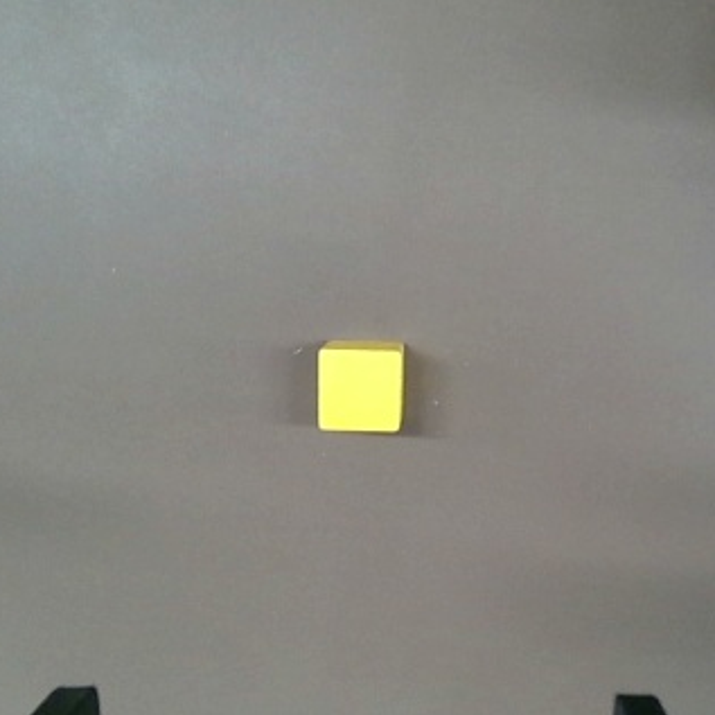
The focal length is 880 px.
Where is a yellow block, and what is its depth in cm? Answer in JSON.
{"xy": [359, 373], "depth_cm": 52.4}
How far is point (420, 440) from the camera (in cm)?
57.9
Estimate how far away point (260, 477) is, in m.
0.587
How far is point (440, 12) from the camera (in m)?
0.529
